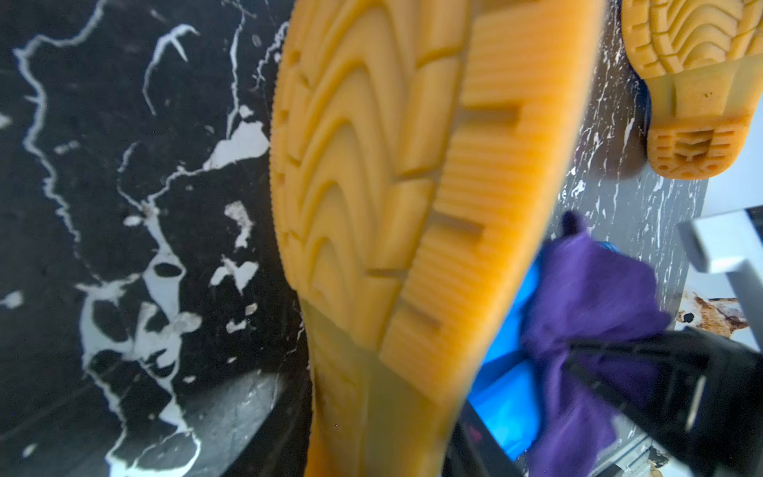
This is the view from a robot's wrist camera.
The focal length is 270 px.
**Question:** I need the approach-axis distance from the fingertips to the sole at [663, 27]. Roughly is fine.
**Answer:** Approx. 19 centimeters.

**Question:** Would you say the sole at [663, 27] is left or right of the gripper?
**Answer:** Right, judging by the image.

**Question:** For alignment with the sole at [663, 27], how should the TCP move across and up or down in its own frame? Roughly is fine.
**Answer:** Go 23 centimeters right and 13 centimeters up.

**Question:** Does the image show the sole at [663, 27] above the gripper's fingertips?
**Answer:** Yes.

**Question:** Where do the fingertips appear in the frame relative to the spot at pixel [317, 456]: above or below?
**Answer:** The fingertips appear above the spot at pixel [317, 456] in the frame.

